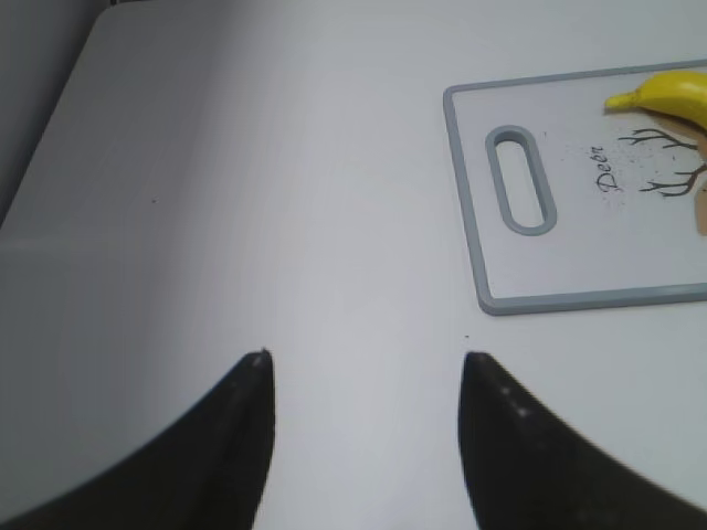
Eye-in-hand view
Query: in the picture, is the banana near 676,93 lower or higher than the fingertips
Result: higher
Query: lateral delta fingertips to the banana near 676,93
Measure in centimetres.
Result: right 24.6 centimetres
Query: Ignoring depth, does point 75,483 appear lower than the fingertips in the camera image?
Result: yes
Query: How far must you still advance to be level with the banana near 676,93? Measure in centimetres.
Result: 34.4 centimetres
